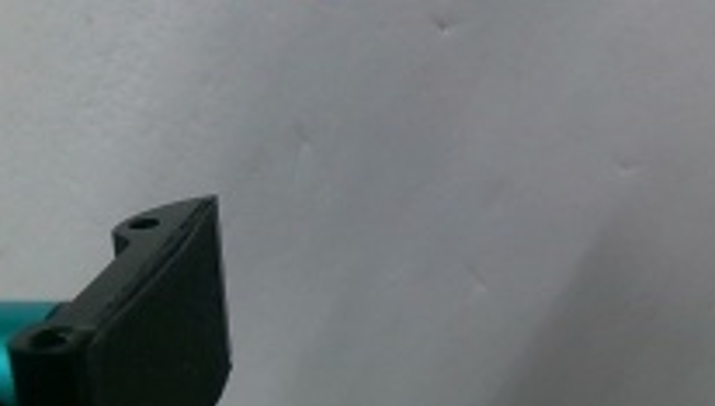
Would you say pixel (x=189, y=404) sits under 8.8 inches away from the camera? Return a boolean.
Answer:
true
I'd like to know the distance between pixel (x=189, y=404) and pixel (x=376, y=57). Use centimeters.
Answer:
approximately 8.2 centimeters
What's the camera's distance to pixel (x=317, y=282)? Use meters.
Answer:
approximately 0.160 meters
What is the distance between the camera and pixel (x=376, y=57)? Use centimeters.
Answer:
approximately 15.0 centimeters
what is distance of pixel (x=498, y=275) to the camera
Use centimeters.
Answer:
approximately 14.9 centimeters
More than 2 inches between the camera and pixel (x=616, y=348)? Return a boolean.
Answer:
true
